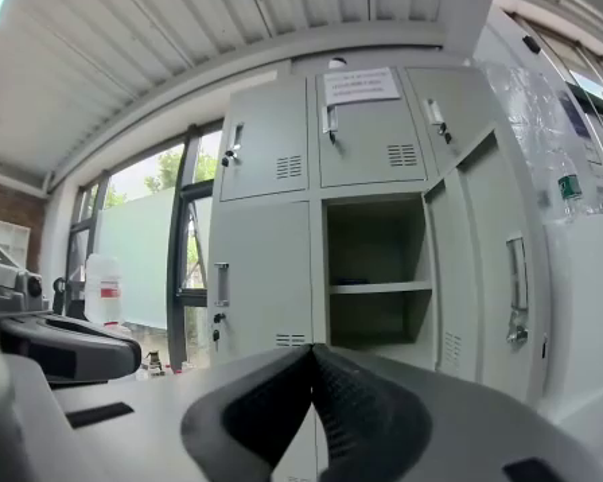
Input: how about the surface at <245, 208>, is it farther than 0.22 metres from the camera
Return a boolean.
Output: true
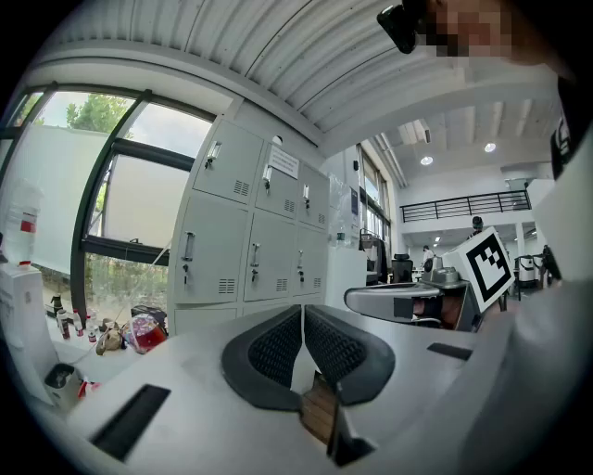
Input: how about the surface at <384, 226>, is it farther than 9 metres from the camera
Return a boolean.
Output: false
